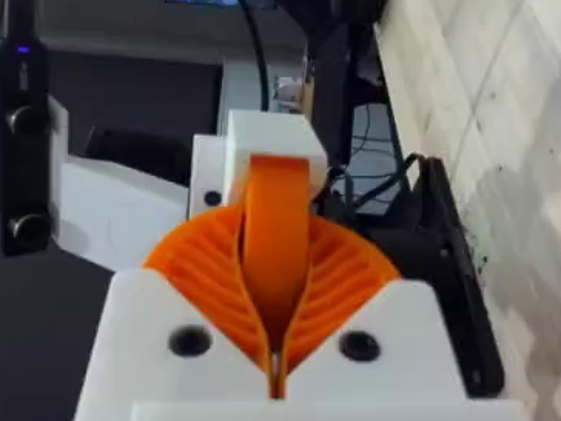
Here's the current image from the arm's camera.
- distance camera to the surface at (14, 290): 2.218 meters
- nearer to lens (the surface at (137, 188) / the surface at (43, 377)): the surface at (137, 188)
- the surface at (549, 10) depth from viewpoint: 0.336 meters
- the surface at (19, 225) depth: 0.318 meters
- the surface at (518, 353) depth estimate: 0.345 meters
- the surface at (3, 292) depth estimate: 2.213 meters
